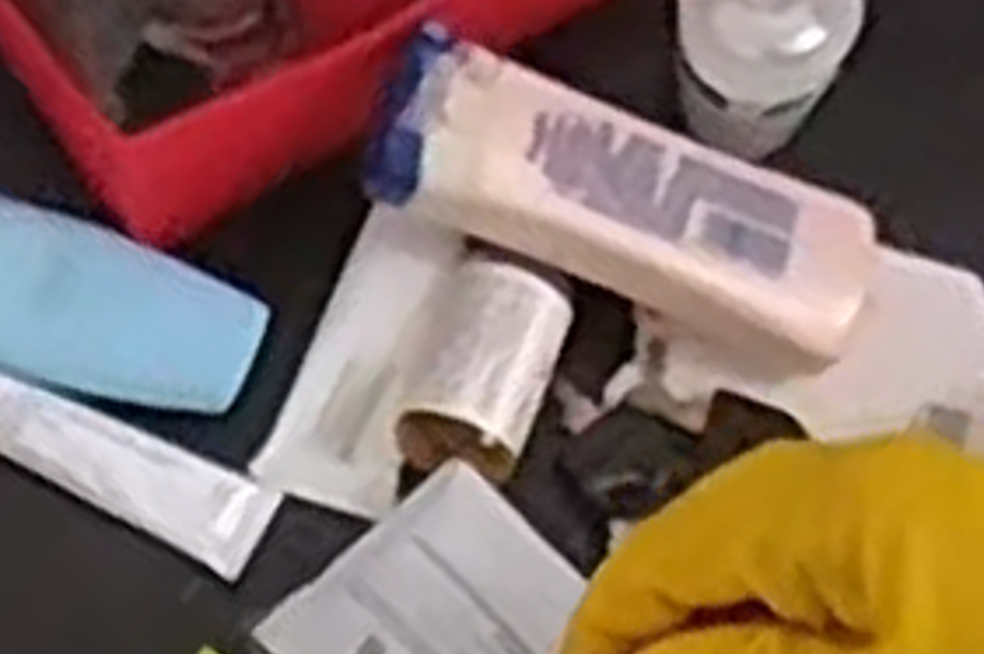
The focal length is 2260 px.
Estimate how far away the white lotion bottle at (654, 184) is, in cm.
58.9
